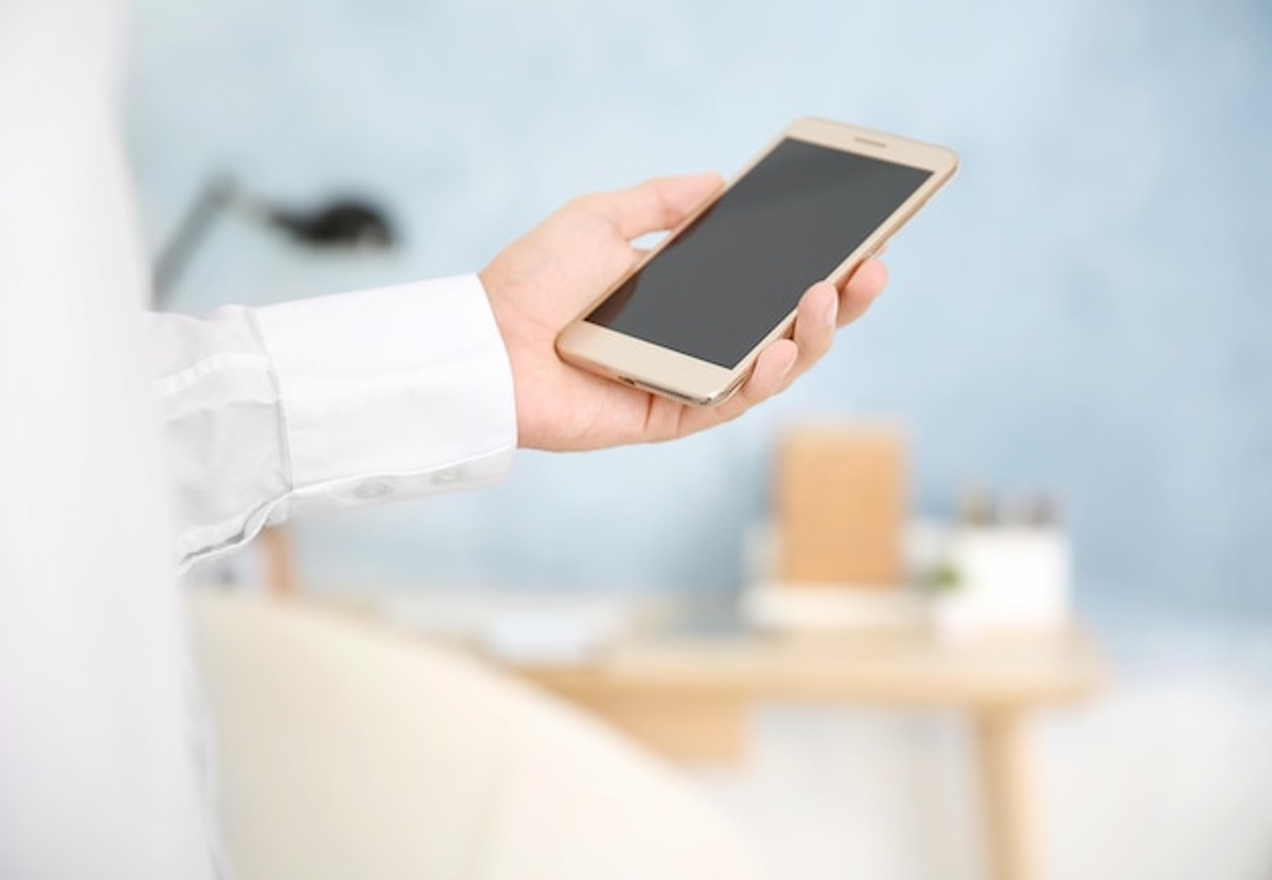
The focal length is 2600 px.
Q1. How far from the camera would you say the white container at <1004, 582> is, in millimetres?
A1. Roughly 3130 millimetres.

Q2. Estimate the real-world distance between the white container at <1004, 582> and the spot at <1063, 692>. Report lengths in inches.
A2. Looks like 6.9 inches.

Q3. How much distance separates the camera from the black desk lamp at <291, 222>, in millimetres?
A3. Around 3302 millimetres.

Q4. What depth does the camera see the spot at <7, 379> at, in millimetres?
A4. 1340 millimetres, roughly.

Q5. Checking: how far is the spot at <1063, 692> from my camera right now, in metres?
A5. Estimated at 3.016 metres.

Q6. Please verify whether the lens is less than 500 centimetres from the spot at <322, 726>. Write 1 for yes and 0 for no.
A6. 1

